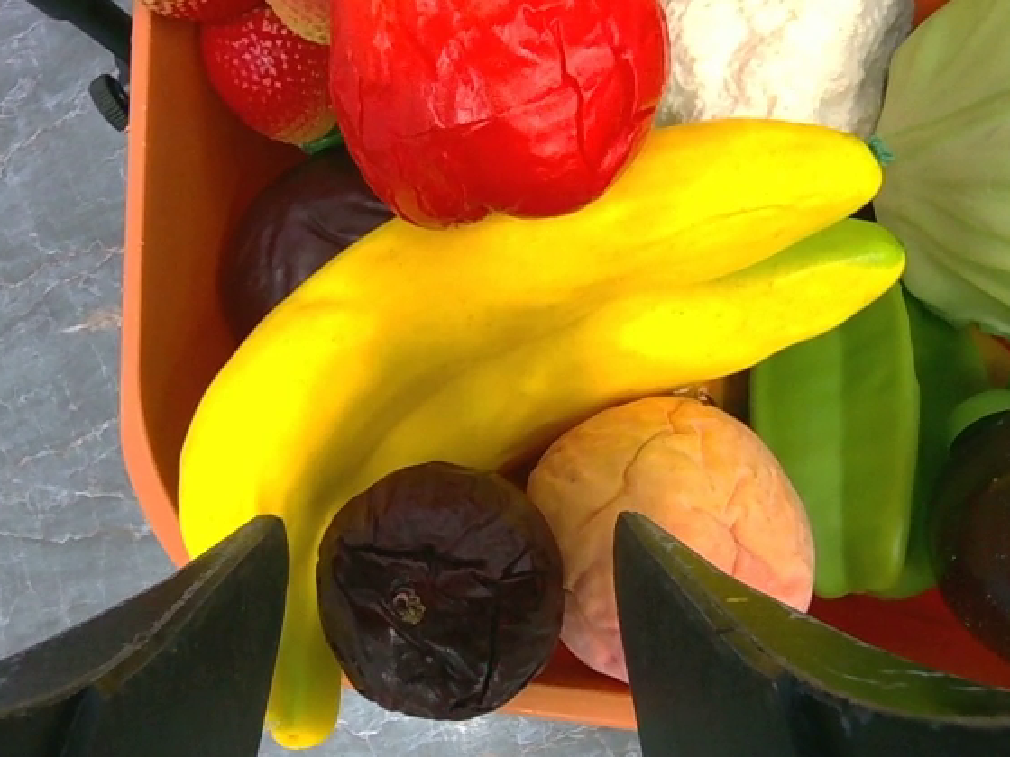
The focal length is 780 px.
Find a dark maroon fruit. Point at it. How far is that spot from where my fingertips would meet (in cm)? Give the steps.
Where the fingertips would meet: pixel (447, 532), depth ≈ 14.9 cm
Dark maroon fruit: pixel (437, 550), depth ≈ 14.4 cm
Forward = object depth − fingertip depth = 14.4 − 14.9 = -0.5 cm
Right of the fingertips ≈ -0.2 cm
Down from the fingertips ≈ 0.3 cm
Distance = √(forward² + right² + down²) = √((-0.5)² + (-0.2)² + 0.3²) = 0.6 cm
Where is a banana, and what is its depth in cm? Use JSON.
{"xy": [505, 323], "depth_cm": 16.1}
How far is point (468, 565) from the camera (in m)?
0.14
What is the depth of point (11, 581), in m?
0.39
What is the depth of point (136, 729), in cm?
7.9
